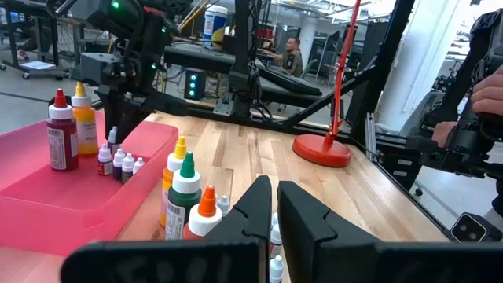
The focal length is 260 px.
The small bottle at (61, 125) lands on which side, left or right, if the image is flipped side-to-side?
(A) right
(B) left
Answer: A
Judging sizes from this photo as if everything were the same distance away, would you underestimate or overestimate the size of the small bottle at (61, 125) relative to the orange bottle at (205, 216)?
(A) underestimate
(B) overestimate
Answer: A
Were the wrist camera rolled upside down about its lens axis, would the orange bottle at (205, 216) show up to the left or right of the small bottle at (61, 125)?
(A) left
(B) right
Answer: A
